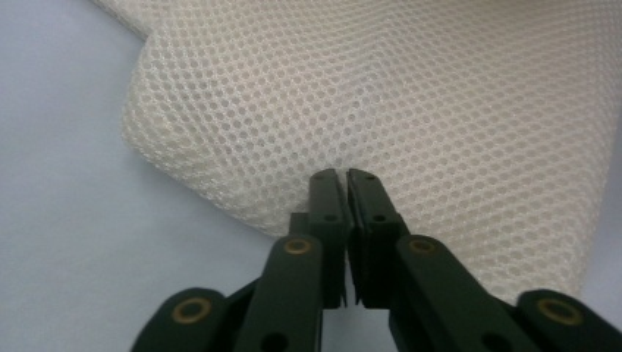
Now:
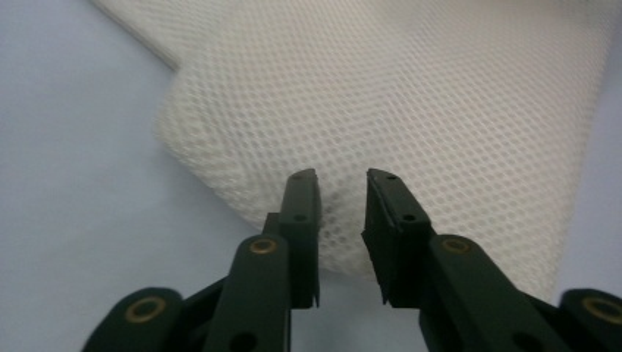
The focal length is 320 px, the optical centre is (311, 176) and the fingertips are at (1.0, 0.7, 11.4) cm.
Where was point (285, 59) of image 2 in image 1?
[255, 29]
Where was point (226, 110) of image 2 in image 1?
[197, 103]
